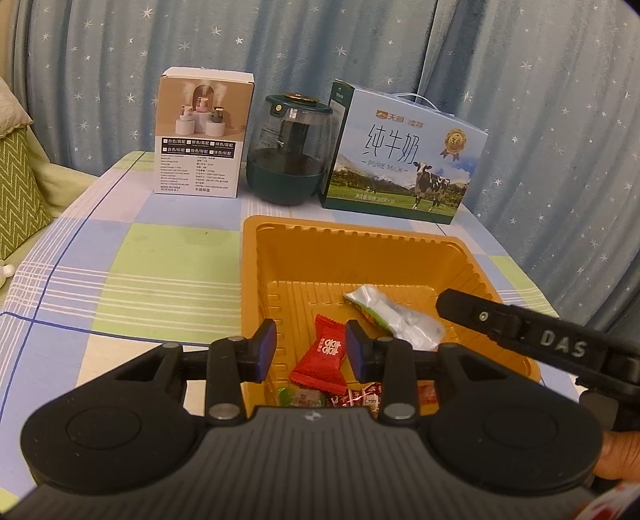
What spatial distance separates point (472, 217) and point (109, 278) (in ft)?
2.331

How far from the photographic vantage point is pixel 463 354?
8.5 cm

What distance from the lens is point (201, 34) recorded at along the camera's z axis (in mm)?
568

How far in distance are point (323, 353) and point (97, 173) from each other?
1.062 m

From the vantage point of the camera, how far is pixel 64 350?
0.619 ft

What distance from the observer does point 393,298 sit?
0.342m

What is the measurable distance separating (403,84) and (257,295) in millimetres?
548

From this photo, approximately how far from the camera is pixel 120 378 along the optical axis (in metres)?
0.068

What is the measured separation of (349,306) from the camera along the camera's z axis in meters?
0.318

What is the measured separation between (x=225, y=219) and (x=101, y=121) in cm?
79.3

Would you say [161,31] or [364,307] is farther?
[161,31]

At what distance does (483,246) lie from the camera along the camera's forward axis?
20.78 inches

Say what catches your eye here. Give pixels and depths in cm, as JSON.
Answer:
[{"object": "desk", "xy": [160, 272], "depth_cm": 29.4}, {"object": "red candy", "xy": [325, 356], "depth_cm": 23.7}, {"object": "white packet", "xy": [394, 316], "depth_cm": 28.2}, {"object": "orange tray", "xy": [256, 280], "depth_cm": 23.0}]

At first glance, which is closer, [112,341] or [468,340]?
[112,341]

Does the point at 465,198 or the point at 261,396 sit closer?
the point at 261,396

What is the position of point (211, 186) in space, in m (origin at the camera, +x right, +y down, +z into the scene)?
(-0.154, -0.102, 0.431)

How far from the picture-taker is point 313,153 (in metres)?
0.432

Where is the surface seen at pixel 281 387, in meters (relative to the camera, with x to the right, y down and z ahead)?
(-0.025, 0.109, 0.227)
